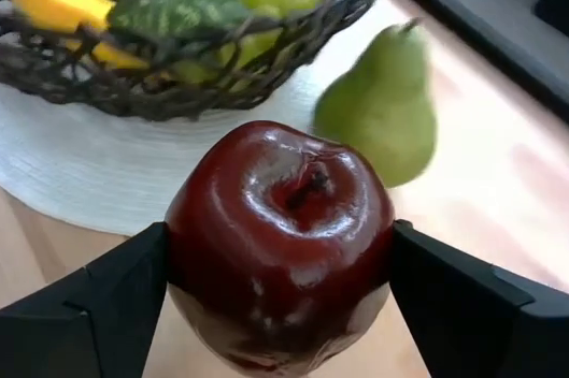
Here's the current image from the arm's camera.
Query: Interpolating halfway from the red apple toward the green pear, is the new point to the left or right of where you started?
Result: right
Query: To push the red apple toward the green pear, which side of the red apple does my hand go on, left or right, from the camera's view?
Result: left
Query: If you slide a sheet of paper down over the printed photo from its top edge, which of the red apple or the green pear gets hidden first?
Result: the green pear
